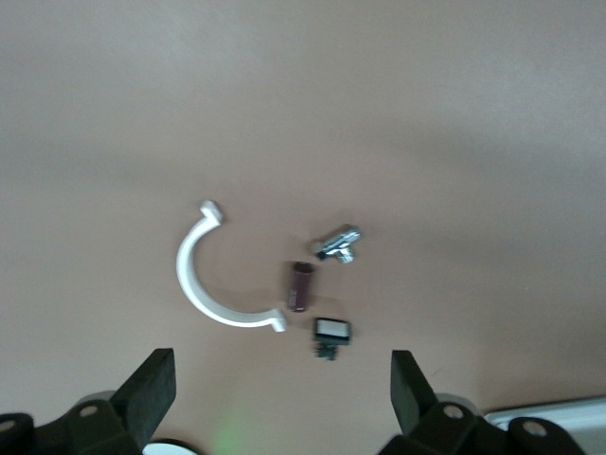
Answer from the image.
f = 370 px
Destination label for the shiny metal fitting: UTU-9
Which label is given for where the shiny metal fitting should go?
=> UTU-9
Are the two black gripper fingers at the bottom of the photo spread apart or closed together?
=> They are spread apart, with a wide gap between them.
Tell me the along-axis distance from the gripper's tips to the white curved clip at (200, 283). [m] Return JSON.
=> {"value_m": 0.341}
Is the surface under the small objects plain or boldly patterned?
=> It is plain, with no bold pattern on it.
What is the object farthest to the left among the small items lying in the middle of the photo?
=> It is a white, curved, C-shaped piece that looks like plastic.
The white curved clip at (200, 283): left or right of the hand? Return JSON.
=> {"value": "left"}
